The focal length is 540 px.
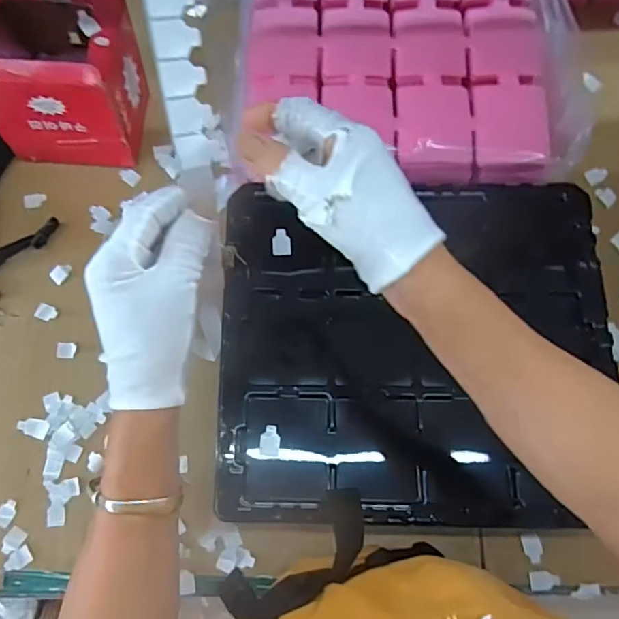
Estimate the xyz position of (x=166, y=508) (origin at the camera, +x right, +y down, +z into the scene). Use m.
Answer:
(-0.090, 0.125, 0.325)

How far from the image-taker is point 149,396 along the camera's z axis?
302mm

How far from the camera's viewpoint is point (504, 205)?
0.570 meters

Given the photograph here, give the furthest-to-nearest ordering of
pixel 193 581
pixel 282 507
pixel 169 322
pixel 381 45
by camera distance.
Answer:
pixel 381 45
pixel 193 581
pixel 282 507
pixel 169 322

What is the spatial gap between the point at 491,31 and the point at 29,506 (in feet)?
2.324

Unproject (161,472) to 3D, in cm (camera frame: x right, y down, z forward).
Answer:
(-9.1, 10.0, 31.9)

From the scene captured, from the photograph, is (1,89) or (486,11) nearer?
(1,89)

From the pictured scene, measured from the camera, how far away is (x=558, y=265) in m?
0.549

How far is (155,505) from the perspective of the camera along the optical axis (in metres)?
0.319

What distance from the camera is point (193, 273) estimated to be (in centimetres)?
30.9

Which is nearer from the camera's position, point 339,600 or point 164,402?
point 164,402

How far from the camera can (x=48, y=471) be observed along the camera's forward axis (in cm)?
55.6

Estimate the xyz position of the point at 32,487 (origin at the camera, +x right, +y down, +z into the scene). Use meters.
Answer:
(-0.299, 0.192, 0.550)

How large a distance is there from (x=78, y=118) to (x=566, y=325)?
0.554 metres

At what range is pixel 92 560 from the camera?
30.5 centimetres

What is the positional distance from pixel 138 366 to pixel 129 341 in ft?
0.049

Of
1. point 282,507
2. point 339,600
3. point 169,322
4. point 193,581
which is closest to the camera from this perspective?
point 169,322

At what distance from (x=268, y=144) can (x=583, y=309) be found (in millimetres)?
380

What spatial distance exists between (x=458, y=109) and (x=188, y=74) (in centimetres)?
36.3

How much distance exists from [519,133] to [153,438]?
474mm

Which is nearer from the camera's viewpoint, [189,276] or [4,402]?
[189,276]

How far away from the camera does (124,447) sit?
1.004ft

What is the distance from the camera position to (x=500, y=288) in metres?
0.556
